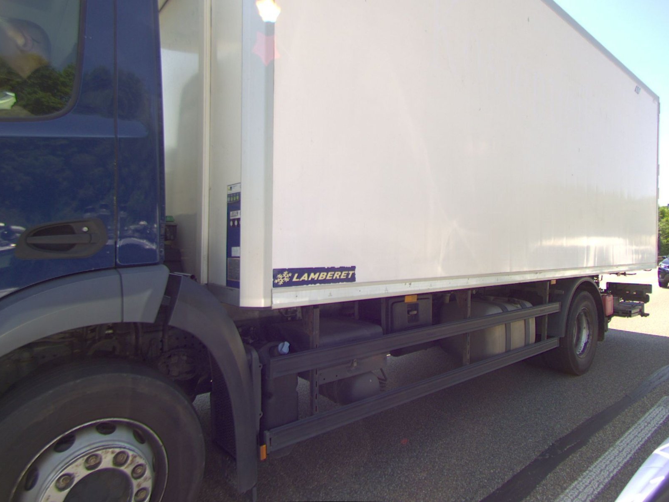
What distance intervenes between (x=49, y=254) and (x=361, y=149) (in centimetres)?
171

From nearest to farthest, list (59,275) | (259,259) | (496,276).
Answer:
(59,275)
(259,259)
(496,276)

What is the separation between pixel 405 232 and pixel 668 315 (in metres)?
9.80

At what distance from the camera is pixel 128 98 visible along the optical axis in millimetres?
1816

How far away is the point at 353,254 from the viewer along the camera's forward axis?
2.51 metres

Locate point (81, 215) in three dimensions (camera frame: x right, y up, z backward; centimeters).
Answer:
(-104, 14, -170)

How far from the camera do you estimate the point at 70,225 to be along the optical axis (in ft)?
5.55

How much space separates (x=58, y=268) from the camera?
1660 mm

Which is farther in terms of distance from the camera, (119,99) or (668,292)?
(668,292)

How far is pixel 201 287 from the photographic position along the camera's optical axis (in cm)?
277

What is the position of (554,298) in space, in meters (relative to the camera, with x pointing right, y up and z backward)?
(2.52, -0.53, -4.75)

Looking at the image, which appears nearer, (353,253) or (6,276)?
(6,276)

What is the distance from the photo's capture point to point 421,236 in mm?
2921

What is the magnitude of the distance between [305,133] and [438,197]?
1213 mm

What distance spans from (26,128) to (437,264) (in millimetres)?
2486

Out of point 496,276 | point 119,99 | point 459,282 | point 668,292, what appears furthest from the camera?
point 668,292

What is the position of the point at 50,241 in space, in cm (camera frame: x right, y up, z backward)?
(-112, 4, -164)

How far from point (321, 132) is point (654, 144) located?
22.0 feet

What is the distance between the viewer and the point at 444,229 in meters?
3.10

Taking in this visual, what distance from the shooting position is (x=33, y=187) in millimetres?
1596

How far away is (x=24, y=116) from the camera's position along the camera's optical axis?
5.83ft

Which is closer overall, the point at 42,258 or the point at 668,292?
the point at 42,258

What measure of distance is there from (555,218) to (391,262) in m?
2.49
